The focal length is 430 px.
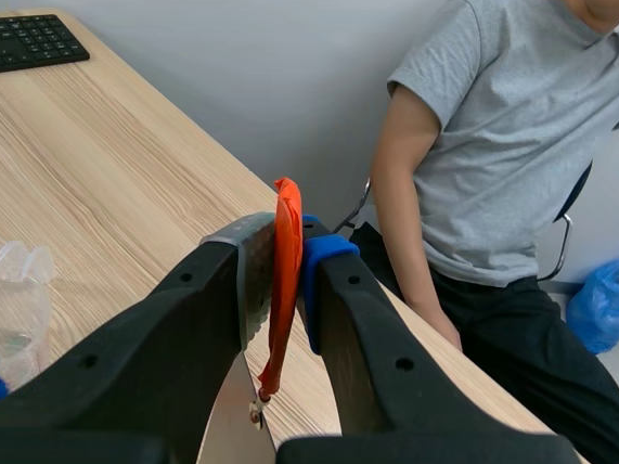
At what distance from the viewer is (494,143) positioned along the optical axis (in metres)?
0.714

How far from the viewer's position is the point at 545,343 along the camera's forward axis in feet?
2.415

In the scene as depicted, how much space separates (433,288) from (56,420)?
72.2cm

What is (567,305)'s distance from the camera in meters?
1.657

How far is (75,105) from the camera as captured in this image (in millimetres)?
607

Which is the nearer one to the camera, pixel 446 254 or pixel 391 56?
pixel 446 254

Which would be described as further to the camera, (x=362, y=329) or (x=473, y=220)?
(x=473, y=220)

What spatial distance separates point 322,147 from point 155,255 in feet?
2.043

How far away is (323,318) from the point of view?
3.94 inches

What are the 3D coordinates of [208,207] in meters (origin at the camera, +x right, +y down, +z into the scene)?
(-0.131, -0.032, 0.557)

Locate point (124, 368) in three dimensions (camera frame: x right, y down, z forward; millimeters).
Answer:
(-27, 20, 63)

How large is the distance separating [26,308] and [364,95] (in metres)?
0.754

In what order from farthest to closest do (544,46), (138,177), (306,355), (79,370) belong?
(544,46) → (138,177) → (306,355) → (79,370)

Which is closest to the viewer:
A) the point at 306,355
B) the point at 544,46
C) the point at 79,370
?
the point at 79,370

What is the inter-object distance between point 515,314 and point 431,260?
0.186 m

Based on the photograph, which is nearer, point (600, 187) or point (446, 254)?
point (446, 254)

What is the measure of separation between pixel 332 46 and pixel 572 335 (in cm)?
72.1

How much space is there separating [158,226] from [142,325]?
0.472 m

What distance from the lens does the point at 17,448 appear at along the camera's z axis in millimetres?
44

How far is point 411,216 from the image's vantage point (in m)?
0.743

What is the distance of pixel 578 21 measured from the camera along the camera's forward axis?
63.6 cm

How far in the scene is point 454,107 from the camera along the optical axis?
70.5 cm

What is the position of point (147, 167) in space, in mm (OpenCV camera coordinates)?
(-216, -86, 572)
